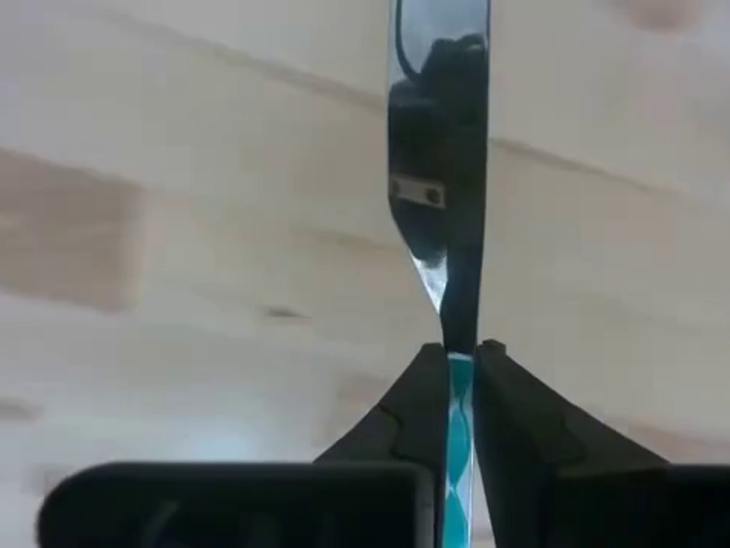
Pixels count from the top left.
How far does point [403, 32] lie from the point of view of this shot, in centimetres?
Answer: It's about 9.6 centimetres away.
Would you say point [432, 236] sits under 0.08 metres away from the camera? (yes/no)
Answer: No.
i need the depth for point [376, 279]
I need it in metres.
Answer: Approximately 0.167 metres.
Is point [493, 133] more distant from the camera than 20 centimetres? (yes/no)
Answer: No.
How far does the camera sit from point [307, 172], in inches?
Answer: Roughly 6.0 inches.
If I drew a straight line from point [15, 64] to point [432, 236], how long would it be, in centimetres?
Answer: It comes to 12.2 centimetres.
